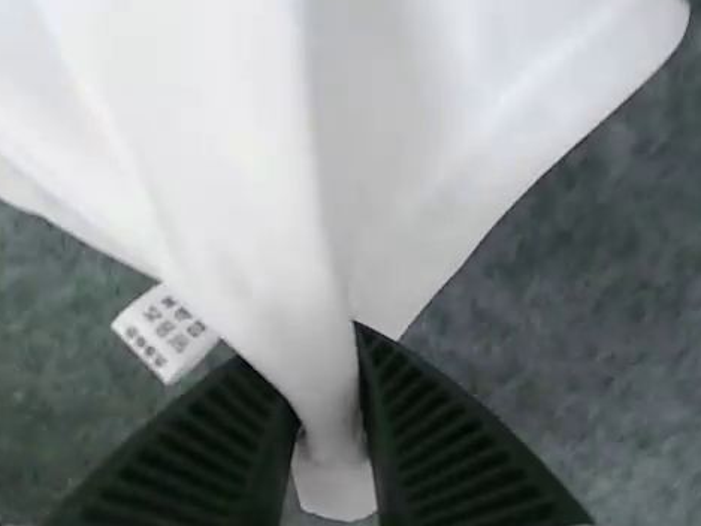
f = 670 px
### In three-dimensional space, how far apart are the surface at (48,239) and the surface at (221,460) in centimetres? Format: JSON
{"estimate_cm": 10.8}

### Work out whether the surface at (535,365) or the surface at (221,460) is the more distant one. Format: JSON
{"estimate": "surface at (535,365)"}

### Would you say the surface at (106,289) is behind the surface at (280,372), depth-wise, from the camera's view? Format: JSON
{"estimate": true}

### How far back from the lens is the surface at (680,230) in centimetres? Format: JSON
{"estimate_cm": 18.7}

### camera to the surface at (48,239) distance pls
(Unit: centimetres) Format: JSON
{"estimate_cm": 18.0}

